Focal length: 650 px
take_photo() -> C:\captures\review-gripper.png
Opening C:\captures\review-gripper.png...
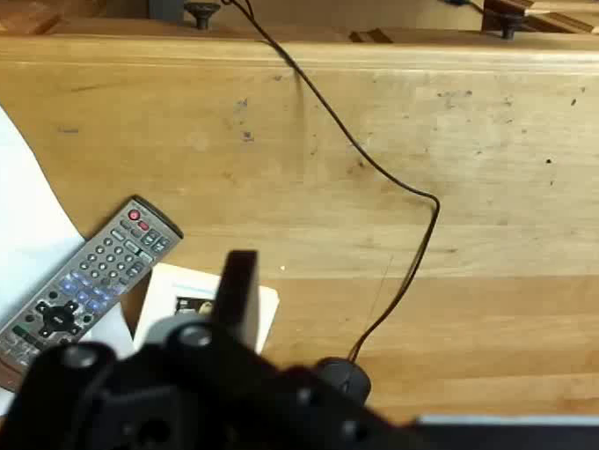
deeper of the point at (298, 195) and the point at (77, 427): The point at (298, 195).
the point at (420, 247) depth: 53.4cm.
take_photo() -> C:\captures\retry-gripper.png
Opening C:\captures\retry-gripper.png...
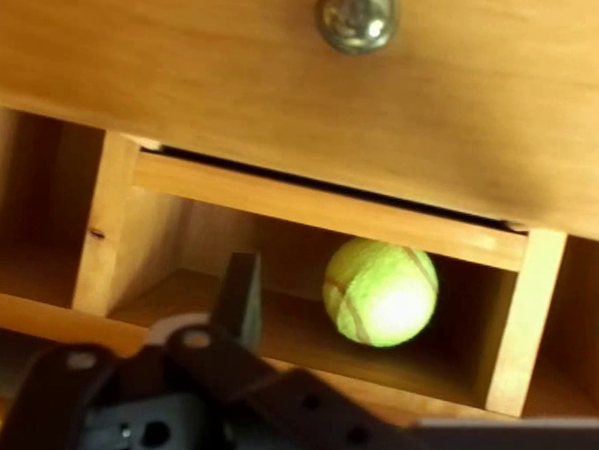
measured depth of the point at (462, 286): 39.1cm.
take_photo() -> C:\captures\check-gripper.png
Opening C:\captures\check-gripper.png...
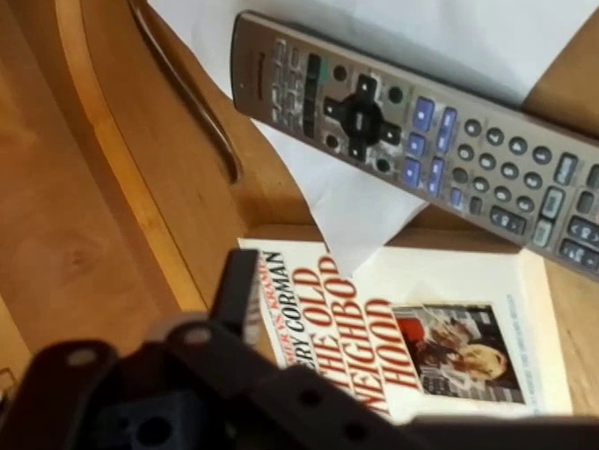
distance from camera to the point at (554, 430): 9.6cm.
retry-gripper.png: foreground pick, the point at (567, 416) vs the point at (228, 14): The point at (228, 14).
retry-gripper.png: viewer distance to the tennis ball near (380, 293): 32.4cm.
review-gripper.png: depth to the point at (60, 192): 47.9cm.
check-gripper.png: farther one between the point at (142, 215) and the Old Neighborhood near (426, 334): The point at (142, 215).
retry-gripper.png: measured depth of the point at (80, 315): 32.6cm.
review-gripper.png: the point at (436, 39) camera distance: 49.9cm.
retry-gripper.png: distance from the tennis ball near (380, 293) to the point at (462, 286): 8.9cm.
